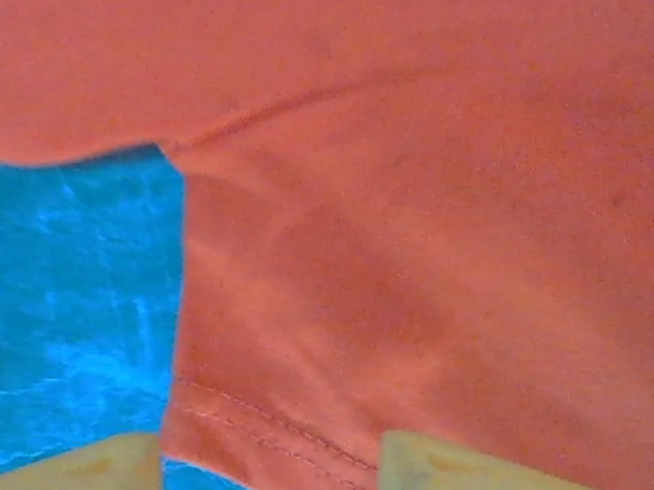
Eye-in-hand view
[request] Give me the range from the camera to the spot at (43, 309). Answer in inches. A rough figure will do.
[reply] Approximately 6in.
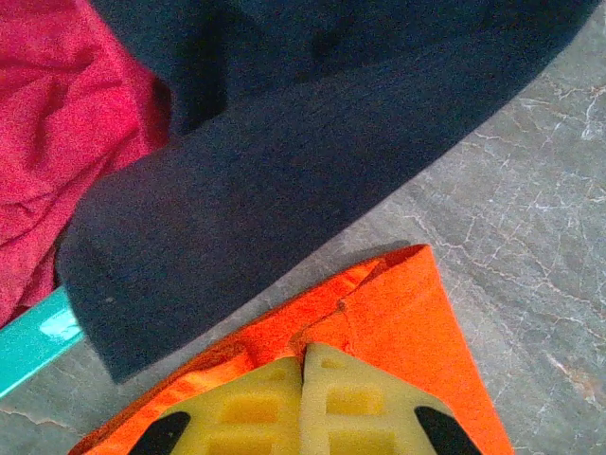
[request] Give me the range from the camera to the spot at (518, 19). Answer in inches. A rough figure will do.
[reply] Approximately 7in.
